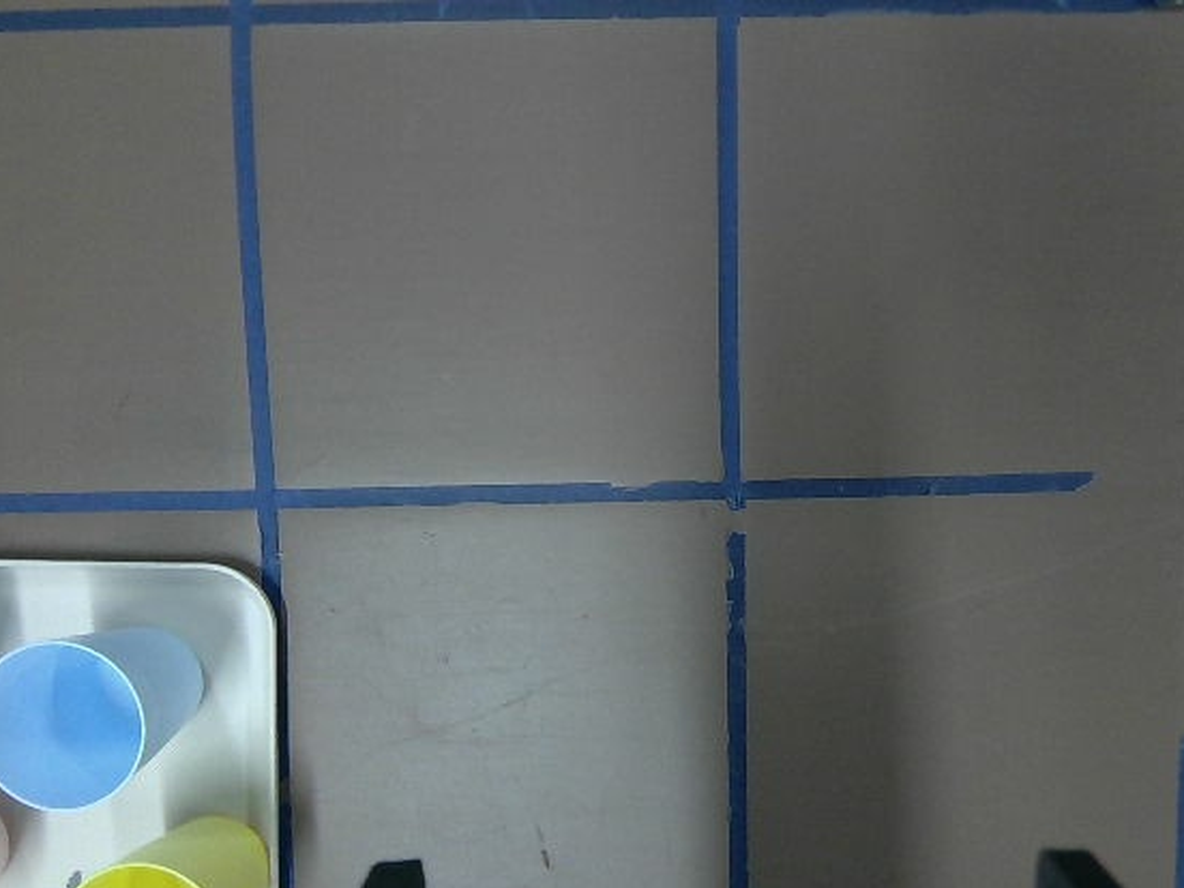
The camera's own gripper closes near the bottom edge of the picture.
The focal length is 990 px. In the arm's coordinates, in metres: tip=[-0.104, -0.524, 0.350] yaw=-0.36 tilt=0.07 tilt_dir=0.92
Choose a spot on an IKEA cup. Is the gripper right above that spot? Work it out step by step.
IKEA cup: at (74, 713)
Spot straight below the gripper: (666, 596)
Gap right in the image: about -0.288 m
Gap up in the image: about -0.046 m
Image right, in the arm's axes = (cos(yaw), sin(yaw)) = (cos(-0.36), sin(-0.36)) = (0.936, -0.352)
Image up, in the arm's axes = (-sin(yaw), cos(yaw)) = (0.352, 0.936)
Move = gap right * image right + gap up * image up = -0.288 * (0.936, -0.352) + (-0.046) * (0.352, 0.936) = (-0.286, 0.058) m
New position = tip + move = (-0.104, -0.524) + (-0.286, 0.058) = (-0.390, -0.466) m
Distance to move = sqrt((-0.286)^2 + 0.058^2) = 0.292 m
Lined up (within 0.02 m)? 0.292 >= 0.02, so no
